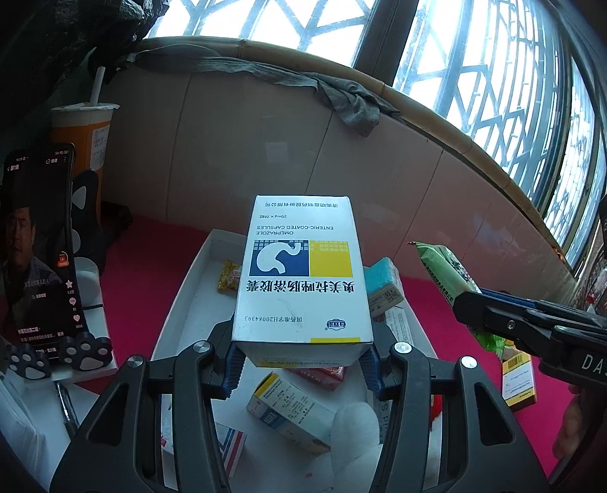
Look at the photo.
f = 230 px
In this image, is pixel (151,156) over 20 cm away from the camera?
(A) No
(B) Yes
(B) Yes
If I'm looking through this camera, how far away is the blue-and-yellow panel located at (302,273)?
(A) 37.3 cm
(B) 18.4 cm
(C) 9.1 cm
(C) 9.1 cm
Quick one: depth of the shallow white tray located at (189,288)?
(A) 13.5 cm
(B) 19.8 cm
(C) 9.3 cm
(B) 19.8 cm
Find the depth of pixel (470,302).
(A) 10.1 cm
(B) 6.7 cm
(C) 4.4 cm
(A) 10.1 cm
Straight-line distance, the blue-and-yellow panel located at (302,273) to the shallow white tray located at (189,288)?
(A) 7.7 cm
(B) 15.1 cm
(B) 15.1 cm
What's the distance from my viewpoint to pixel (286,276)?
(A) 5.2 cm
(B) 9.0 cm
(B) 9.0 cm
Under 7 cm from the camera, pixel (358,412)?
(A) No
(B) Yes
(A) No
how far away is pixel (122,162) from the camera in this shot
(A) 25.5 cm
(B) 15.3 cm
(A) 25.5 cm
